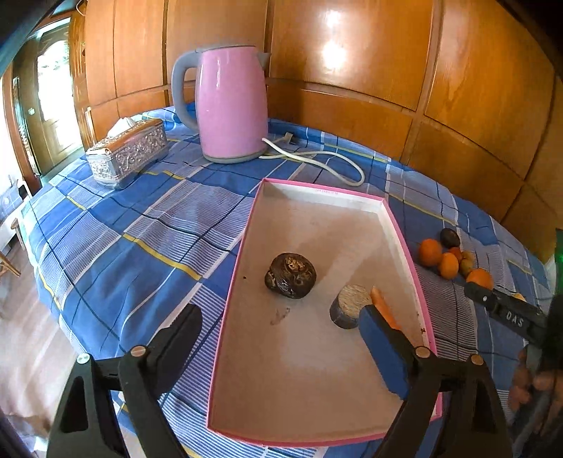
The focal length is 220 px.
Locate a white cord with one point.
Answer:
(325,167)

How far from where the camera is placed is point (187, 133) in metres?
0.535

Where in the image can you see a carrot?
[382, 307]

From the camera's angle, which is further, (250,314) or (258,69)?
(258,69)

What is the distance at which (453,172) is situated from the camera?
394 millimetres

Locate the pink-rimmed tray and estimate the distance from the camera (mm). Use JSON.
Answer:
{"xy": [253, 226], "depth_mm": 251}

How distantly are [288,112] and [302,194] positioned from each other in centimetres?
31.5

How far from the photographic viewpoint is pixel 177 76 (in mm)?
292

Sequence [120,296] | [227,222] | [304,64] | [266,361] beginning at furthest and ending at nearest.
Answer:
1. [304,64]
2. [227,222]
3. [120,296]
4. [266,361]

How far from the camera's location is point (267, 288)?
0.212m

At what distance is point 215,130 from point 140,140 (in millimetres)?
168

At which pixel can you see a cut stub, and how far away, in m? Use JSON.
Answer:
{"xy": [350, 305], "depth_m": 0.177}

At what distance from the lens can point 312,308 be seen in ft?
0.661

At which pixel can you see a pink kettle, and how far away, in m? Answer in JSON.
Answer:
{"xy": [231, 106], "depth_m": 0.323}

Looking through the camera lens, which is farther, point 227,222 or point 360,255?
point 227,222

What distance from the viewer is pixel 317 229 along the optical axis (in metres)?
0.278

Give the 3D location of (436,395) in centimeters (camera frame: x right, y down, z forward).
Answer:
(5.3, 5.1, 4.4)

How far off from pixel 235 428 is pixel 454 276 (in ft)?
1.054

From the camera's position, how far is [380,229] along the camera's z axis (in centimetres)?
28.9

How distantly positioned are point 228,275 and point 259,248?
0.159ft

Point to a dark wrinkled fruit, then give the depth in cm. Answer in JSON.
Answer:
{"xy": [290, 270], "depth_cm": 20.0}

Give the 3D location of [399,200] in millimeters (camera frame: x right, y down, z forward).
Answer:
(232, -86, 365)

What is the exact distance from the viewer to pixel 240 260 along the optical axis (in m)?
0.202
